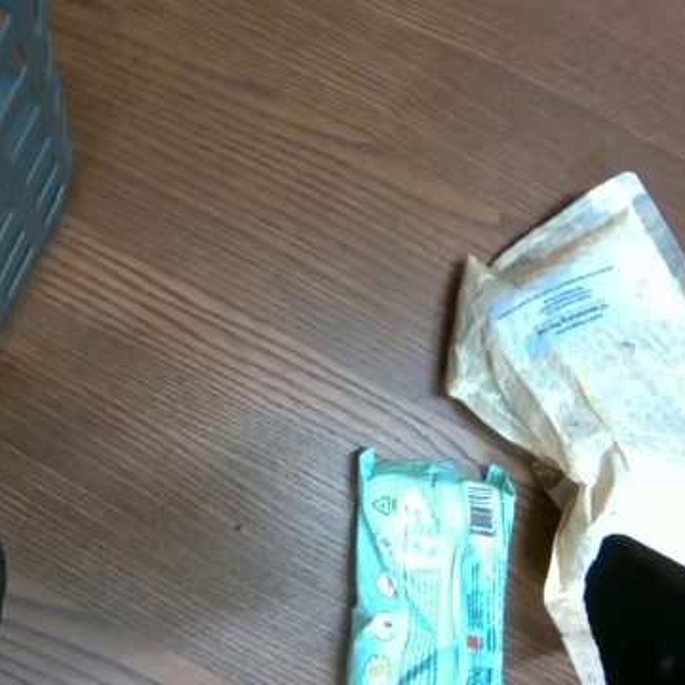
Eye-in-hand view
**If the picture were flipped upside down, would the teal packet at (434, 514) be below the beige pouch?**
No

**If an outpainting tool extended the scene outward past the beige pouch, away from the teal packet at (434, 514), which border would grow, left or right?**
Right

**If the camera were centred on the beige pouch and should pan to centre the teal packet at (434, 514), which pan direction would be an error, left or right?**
Right

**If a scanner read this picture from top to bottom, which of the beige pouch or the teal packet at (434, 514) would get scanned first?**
The beige pouch

